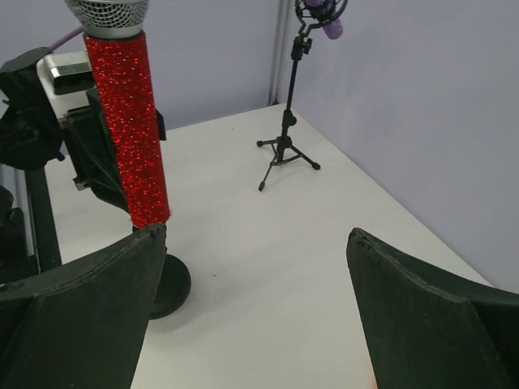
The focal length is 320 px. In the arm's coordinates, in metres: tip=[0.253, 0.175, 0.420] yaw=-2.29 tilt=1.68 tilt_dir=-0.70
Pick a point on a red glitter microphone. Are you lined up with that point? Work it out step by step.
Red glitter microphone: at (112, 23)
Going straight down, the gripper lands: below the image
Offset right in the image ≈ -0.093 m
Offset up in the image ≈ 0.110 m
Image right, in the arm's axes = (cos(yaw), sin(yaw)) = (cos(-2.29), sin(-2.29)) = (-0.659, -0.752)
Image up, in the arm's axes = (-sin(yaw), cos(yaw)) = (0.752, -0.659)
Move = offset right × image right + offset up × image up = -0.093 × (-0.659, -0.752) + 0.110 × (0.752, -0.659) = (0.144, -0.003) m
Goal = tip + move = (0.253, 0.175) + (0.144, -0.003) = (0.397, 0.172) m
Length of the move = √(0.144² + (-0.003)²) = 0.144 m
Lined up (within 0.02 m)? 0.144 ≥ 0.02, so no
